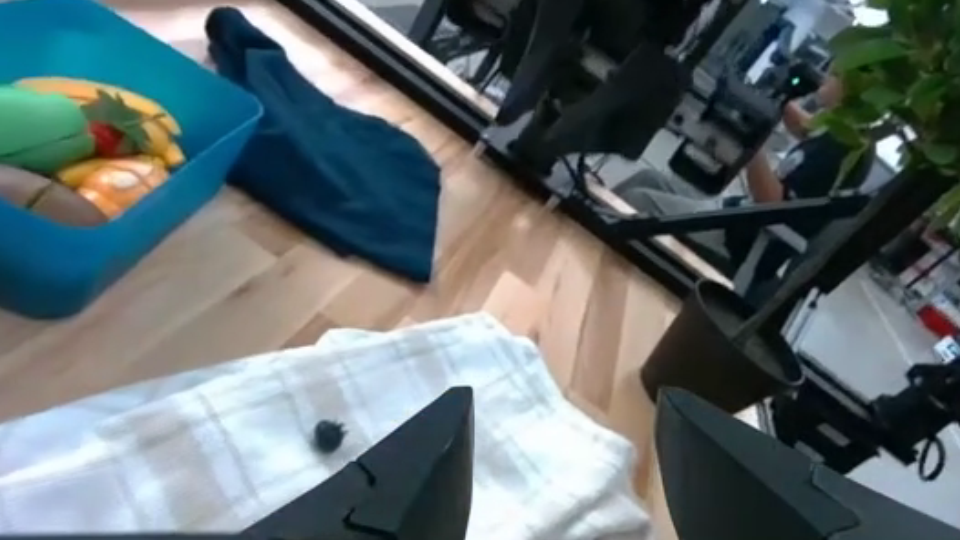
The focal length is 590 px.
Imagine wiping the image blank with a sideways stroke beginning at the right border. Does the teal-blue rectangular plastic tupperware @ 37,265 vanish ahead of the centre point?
no
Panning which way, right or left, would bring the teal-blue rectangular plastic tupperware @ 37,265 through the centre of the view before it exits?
left
